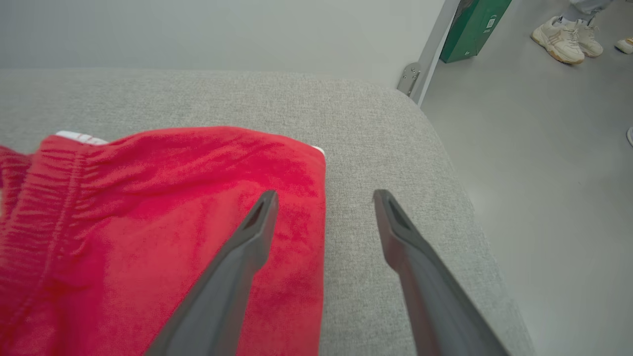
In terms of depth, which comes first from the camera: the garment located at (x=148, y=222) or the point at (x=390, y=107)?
The garment located at (x=148, y=222) is nearer the lens.
